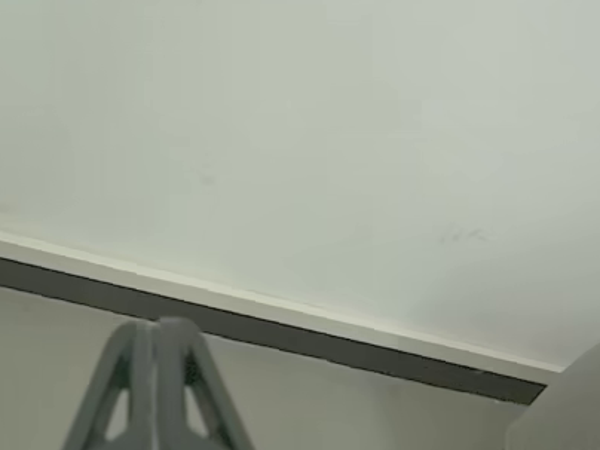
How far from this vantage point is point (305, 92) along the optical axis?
71.2cm

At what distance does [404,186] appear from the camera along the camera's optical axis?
795 mm

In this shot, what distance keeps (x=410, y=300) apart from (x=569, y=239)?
0.591 ft

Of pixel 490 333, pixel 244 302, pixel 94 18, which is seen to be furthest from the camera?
pixel 490 333

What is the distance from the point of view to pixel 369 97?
0.730 metres

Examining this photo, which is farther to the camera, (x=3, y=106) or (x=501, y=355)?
(x=501, y=355)

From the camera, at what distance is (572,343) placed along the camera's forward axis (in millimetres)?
974

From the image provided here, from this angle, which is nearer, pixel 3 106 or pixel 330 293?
pixel 3 106

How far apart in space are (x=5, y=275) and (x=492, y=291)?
55.9 centimetres

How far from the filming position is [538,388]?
1.000m

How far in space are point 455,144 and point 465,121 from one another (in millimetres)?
26

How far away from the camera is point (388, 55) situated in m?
0.710

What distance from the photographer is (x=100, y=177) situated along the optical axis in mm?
714

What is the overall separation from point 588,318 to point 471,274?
0.590 feet

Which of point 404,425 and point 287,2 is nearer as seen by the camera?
point 287,2

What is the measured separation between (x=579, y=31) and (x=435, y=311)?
336mm

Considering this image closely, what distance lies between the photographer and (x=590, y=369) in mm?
682

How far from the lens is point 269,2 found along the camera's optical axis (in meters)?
0.658

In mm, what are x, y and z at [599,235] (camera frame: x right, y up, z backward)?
(323, -14, -883)

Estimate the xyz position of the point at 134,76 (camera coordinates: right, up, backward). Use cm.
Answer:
(-15.2, 13.8, -66.6)

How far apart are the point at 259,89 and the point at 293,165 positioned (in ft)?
0.300

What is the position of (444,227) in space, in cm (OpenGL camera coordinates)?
(15.2, -0.5, -83.4)

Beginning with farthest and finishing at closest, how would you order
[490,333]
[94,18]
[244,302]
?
[490,333] → [244,302] → [94,18]
